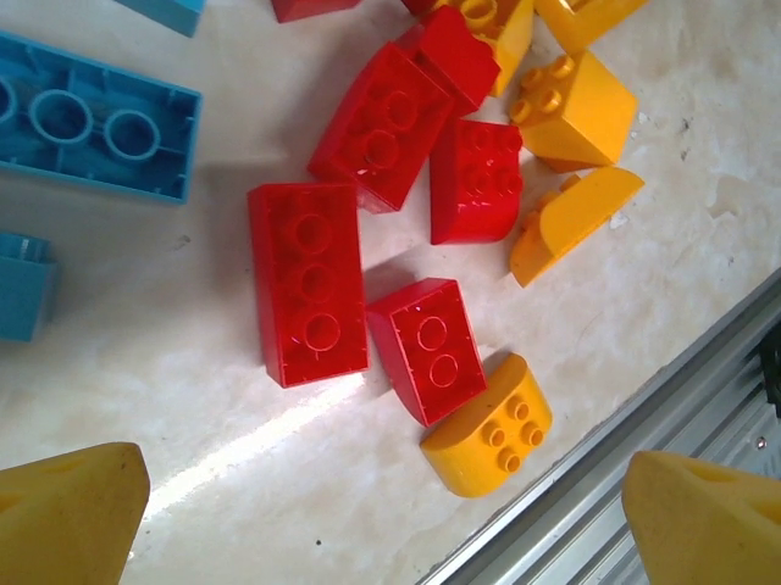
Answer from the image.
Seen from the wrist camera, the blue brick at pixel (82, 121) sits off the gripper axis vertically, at 59 millimetres up.
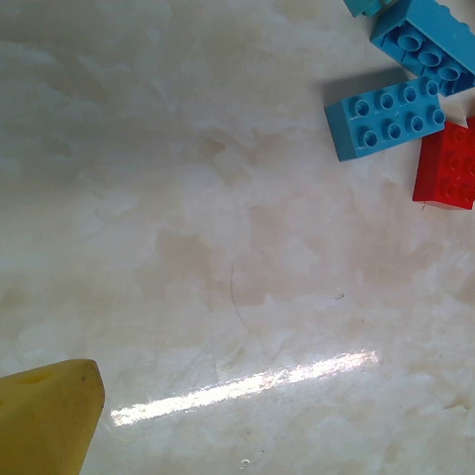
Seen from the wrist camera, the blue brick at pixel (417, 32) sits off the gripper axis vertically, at 82 millimetres up.
